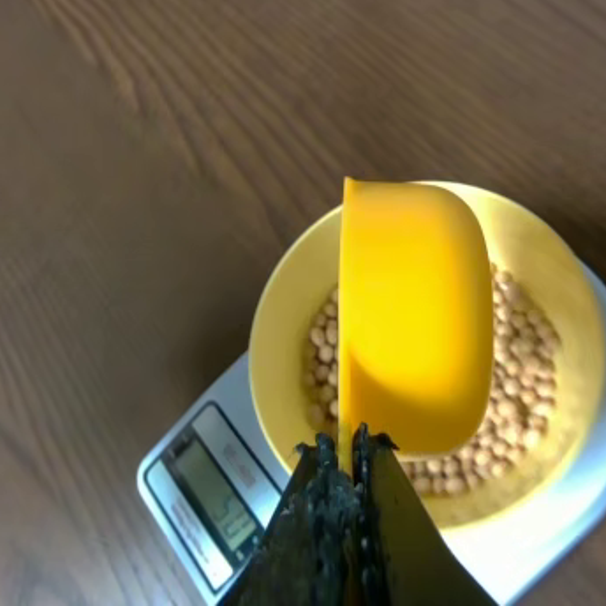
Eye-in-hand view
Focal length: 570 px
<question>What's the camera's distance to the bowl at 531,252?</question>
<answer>19.1 centimeters</answer>
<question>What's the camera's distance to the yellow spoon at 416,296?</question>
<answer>10.3 centimeters</answer>
